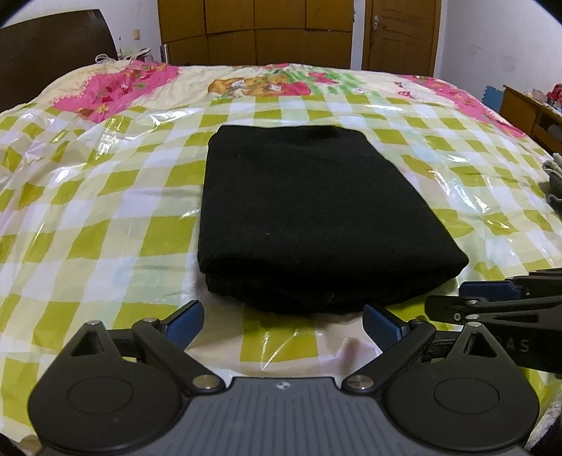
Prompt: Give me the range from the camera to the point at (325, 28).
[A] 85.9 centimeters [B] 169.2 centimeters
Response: B

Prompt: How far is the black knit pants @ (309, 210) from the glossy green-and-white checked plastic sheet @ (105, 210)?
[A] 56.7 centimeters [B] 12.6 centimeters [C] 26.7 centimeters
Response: C

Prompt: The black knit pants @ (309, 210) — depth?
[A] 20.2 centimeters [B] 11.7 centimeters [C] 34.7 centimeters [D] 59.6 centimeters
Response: A

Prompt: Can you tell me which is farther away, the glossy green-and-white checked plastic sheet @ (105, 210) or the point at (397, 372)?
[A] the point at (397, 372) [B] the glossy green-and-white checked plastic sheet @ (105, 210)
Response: B

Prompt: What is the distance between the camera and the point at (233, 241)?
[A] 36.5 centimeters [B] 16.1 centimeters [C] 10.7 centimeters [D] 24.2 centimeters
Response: B

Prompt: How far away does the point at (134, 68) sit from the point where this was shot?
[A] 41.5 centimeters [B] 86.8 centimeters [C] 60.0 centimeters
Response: B

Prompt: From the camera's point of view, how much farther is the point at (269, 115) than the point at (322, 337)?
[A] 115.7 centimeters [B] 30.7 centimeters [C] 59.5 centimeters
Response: B

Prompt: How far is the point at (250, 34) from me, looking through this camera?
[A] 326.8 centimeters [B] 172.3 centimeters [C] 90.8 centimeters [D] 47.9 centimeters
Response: B

